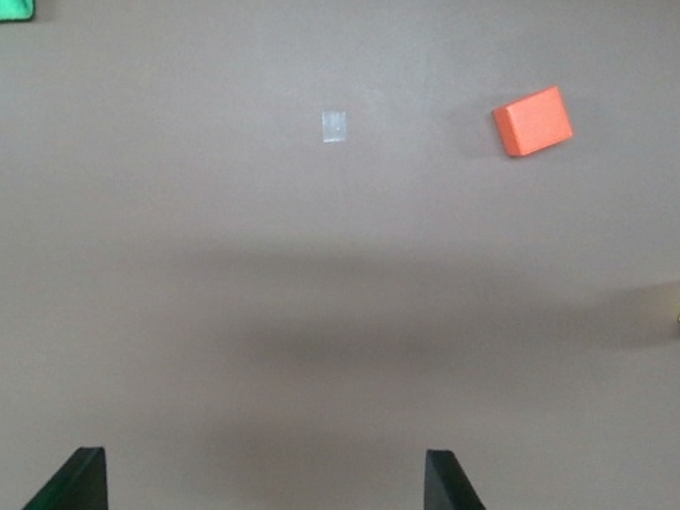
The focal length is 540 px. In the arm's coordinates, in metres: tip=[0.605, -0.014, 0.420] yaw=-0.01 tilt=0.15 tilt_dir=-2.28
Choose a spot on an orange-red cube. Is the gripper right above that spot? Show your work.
Orange-red cube: at (535, 122)
Where the gripper would land: (331, 233)
Offset right in the picture ~ 0.194 m
Offset up in the picture ~ 0.110 m
Picture right, in the arm's axes = (cos(yaw), sin(yaw)) = (cos(-0.01), sin(-0.01)) = (1.000, -0.010)
Picture up, in the arm's axes = (-sin(yaw), cos(yaw)) = (0.010, 1.000)
Move = offset right * picture right + offset up * picture up = 0.194 * (1.000, -0.010) + 0.110 * (0.010, 1.000) = (0.195, 0.108) m
Goal = tip + move = (0.605, -0.014) + (0.195, 0.108) = (0.800, 0.094) m
Length of the move = sqrt(0.195**2 + 0.108**2) = 0.223 m
Lined up (within 0.02 m)? 0.223 >= 0.02, so no
